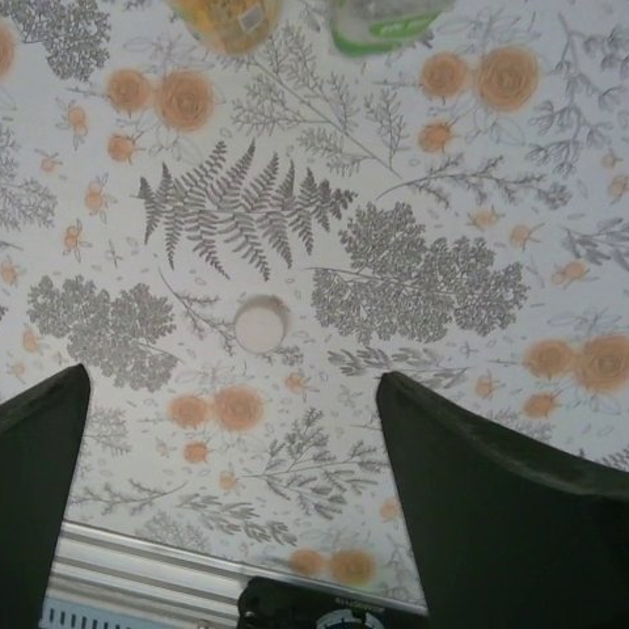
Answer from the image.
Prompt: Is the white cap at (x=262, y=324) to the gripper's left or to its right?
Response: right

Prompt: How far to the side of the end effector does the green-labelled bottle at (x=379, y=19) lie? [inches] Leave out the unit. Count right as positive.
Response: +2.8

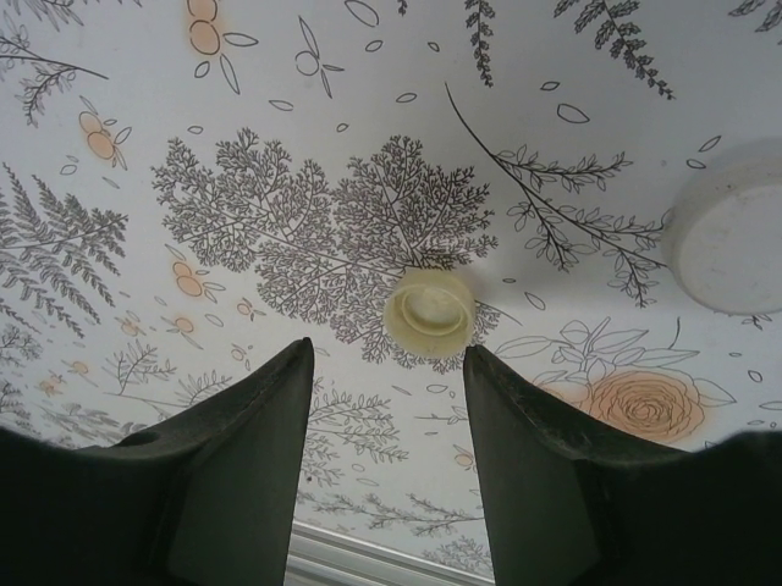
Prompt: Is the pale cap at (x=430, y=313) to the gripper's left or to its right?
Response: right

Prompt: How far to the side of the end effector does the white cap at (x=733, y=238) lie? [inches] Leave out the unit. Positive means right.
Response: +3.4

